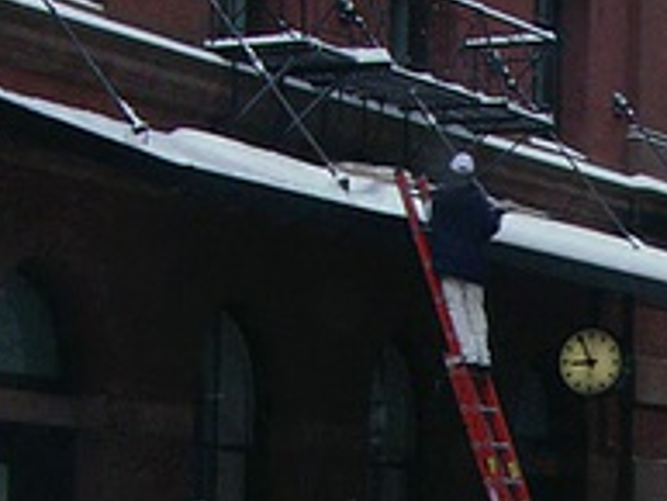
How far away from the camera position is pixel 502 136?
1034 inches

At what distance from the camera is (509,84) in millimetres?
25974

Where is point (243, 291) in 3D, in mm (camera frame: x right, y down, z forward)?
(-722, 334, 23574)

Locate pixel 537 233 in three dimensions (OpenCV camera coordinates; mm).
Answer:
(1659, -141, 23814)

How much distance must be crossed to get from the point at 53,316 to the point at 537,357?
788 centimetres

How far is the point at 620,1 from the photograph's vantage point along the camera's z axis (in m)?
29.6

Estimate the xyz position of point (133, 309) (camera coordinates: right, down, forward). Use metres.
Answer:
(-1.51, 0.44, 22.10)

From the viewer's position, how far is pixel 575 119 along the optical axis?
28.7 meters

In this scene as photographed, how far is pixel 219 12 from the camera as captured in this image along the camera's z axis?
22636 mm

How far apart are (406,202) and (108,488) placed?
3.08 metres

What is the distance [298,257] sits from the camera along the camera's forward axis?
2439 centimetres

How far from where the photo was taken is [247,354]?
2407cm

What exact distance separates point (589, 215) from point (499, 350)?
5.95ft

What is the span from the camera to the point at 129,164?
1927 cm

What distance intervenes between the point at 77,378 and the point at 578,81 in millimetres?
8769

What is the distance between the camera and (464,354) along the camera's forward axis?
70.6 feet
